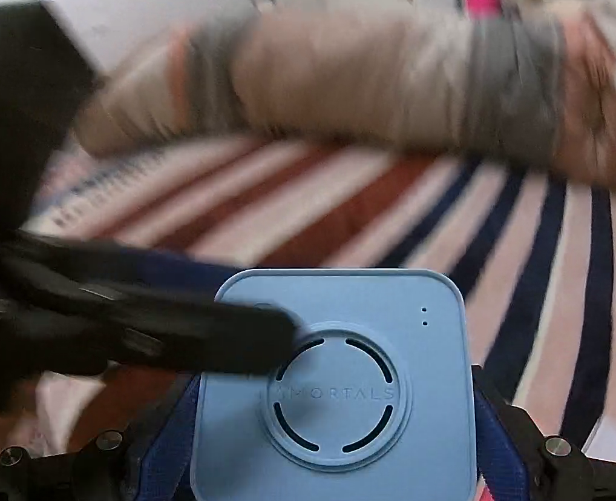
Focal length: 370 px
Which is closer to where the photo was taken from, the surface at (558,152) or the striped bedspread seen at (542,269)? striped bedspread seen at (542,269)
what is distance of the light blue square box seen at (336,402) to the camera
I need it in mm. A rough figure will do. 91
dist the striped bedspread seen at (542,269) to the light blue square box seen at (336,402)? I need it in mm. A rough figure will do. 325
Could you estimate how far the surface at (149,471) is from the camera? I need it in mm. A rough figure will do. 66
Is it more than 830mm from the camera to the surface at (512,228)? Yes or no? no
Let me know the depth of the surface at (295,461). I need it in mm. A rough figure will do. 84
